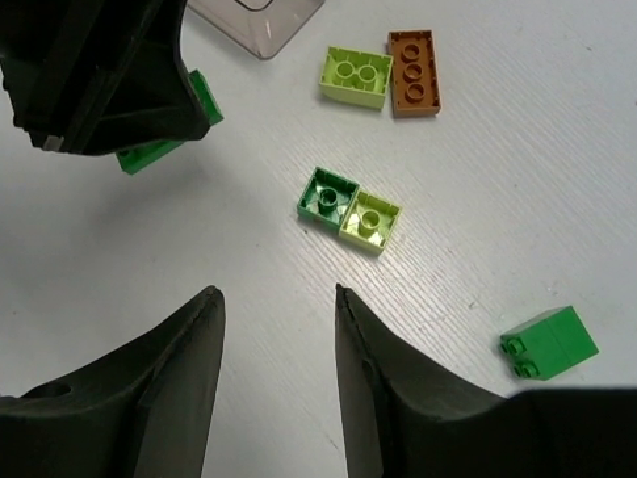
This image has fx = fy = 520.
does the orange lego at (414,89) fall within 10 centimetres of gripper tips
(yes/no)
No

